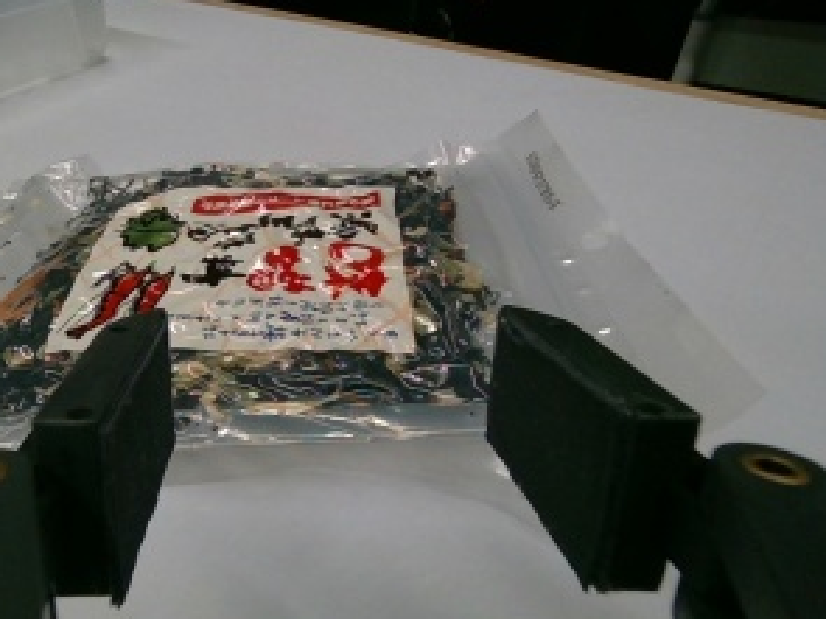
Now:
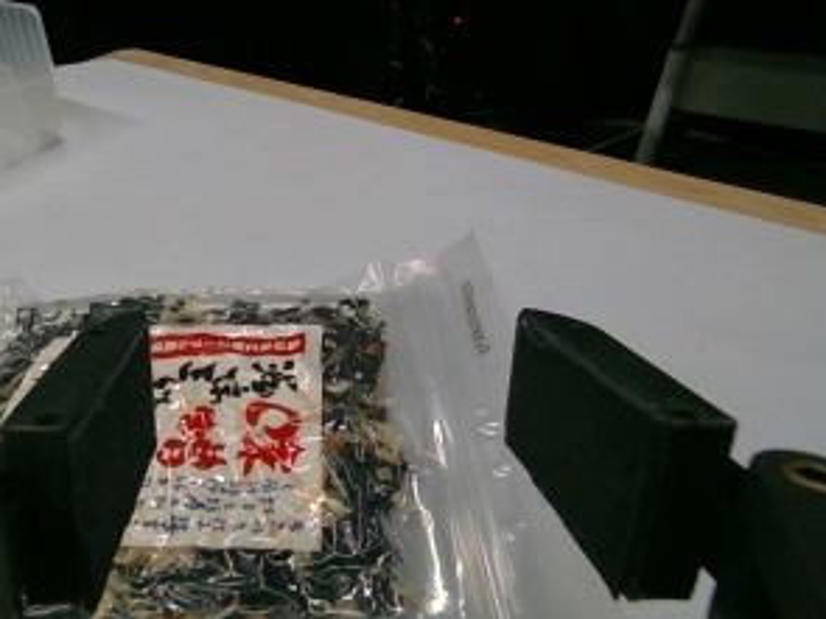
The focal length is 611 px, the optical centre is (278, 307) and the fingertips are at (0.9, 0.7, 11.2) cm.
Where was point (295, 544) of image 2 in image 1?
[391, 348]
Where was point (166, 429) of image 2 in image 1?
[252, 264]
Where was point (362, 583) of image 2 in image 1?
[458, 376]
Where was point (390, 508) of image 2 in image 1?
[477, 322]
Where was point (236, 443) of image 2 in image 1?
[322, 275]
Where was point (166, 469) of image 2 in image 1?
[258, 292]
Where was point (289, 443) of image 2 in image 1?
[375, 274]
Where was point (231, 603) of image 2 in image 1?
[333, 391]
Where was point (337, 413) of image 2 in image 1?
[417, 250]
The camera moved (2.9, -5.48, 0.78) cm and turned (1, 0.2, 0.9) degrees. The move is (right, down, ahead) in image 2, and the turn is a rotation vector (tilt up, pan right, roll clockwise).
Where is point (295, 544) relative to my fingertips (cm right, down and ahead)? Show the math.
Same point in image 1: (391, 348)
Lens distortion: small
Corrected for the turn = (391, 348) rotated by (-1, -0.2, -0.9) degrees = (390, 357)
Shift in y = 357 − 544 = -187 px
Pixels from centre = 357 − 307 = 50 px
Depth = (focal length × move down − pixels from centre × move ahead) ÷ shift = (611 × (-5.48) − 50 × 0.78) ÷ (-187) = (-3348.28 − 39) ÷ (-187) = -3387.28 ÷ (-187) = 18.1 cm
Right of the camera = (x − centre x) × depth ÷ focal length = (295 − 278) × 18.1 ÷ 611 = 0.5 cm
Down from the camera = (y − centre y) × depth ÷ focal length = (544 − 307) × 18.1 ÷ 611 = 7.0 cm
Offset = (right, down, depth) − fingertips = (0.5, 7.0, 18.1) − (0.9, 0.7, 11.2) = (-0.4, 6.3, 6.9) cm
Between the fingers? no
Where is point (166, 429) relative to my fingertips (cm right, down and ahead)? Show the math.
Same point in image 1: (252, 264)
Lens distortion: small
Corrected for the turn = (252, 264) rotated by (-1, -0.2, -0.9) degrees = (249, 275)
Shift in y = 275 − 429 = -154 px
Pixels from centre = 275 − 307 = -32 px
Depth = (focal length × move down − pixels from centre × move ahead) ÷ shift = (611 × (-5.48) − (-32) × 0.78) ÷ (-154) = (-3348.28 − (-24.96)) ÷ (-154) = -3323.32 ÷ (-154) = 21.6 cm
Right of the camera = (x − centre x) × depth ÷ focal length = (166 − 278) × 21.6 ÷ 611 = -4.0 cm
Down from the camera = (y − centre y) × depth ÷ focal length = (429 − 307) × 21.6 ÷ 611 = 4.3 cm
Offset = (right, down, depth) − fingertips = (-4.0, 4.3, 21.6) − (0.9, 0.7, 11.2) = (-4.9, 3.6, 10.4) cm
Between the fingers? no
